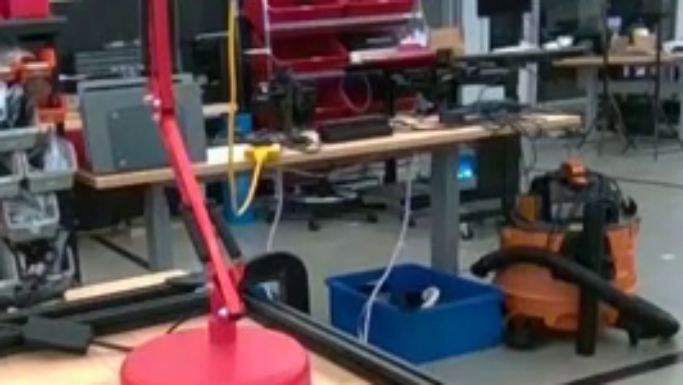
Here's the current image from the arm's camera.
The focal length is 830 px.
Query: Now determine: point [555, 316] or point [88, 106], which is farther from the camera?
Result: point [555, 316]
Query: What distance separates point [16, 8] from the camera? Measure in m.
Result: 2.27 m
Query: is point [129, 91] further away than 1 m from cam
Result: yep
